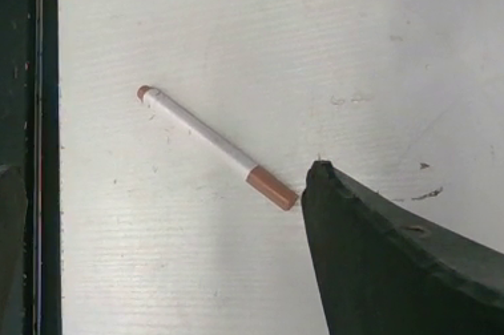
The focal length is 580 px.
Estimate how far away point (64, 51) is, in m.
0.417
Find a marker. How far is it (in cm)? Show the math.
Position in the image: (259, 178)
Edges: (141, 88), (293, 204)
Size in the image = √((293 - 141)² + (204 - 88)²) = 191 px
Actual size ≈ 12.3 cm
Depth = focal length · actual size / size in the image = 580 · 12.3 / 191 = 37.4 cm
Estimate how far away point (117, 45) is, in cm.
40.4
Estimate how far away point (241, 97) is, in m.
0.369
